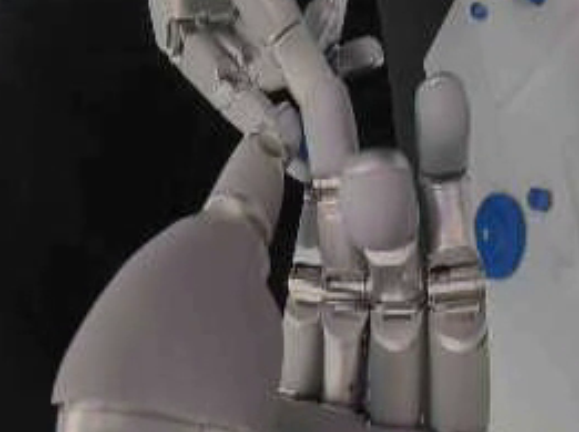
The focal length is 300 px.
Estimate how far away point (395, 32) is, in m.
0.486
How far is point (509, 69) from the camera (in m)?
0.192
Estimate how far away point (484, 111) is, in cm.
23.6
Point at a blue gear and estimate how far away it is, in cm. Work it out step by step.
Location: (500, 235)
Opposite edges: (501, 193), (501, 280)
Apparent size = 280 - 193 = 87 px
Actual size ~ 5.6 cm
Depth = focal length * actual size / apparent size = 300 * 5.6 / 87 = 19.3 cm
